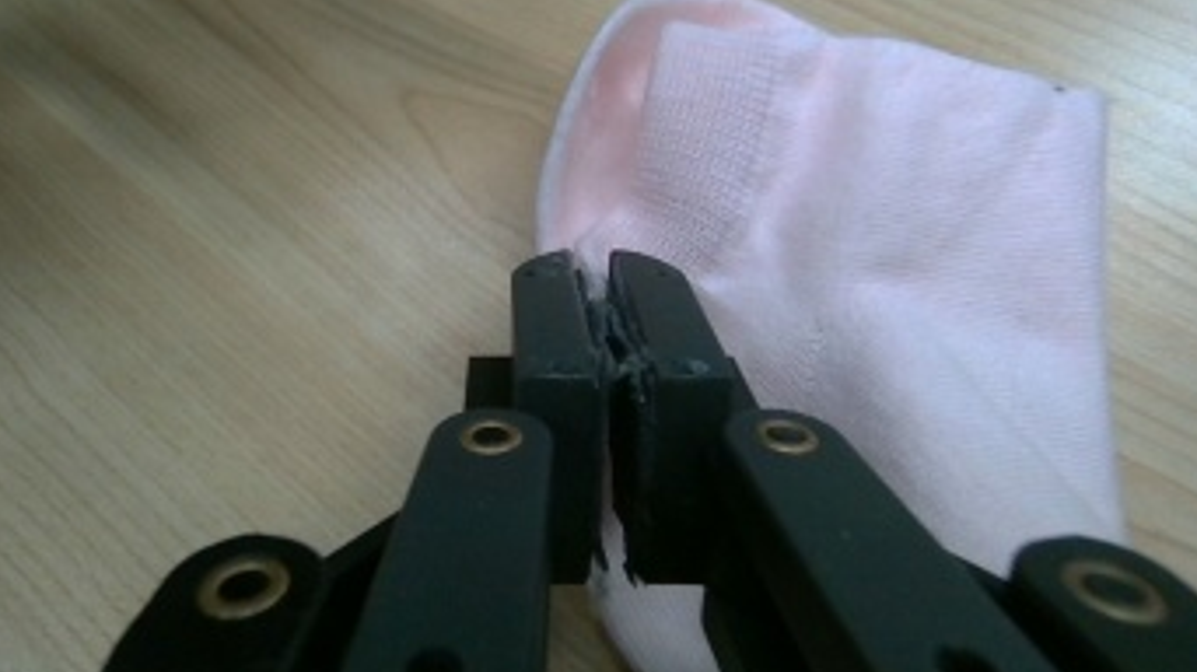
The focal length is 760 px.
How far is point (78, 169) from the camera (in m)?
0.137
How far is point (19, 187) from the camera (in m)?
0.136
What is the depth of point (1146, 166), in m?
0.132
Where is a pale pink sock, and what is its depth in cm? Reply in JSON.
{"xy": [859, 180], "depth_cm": 9.8}
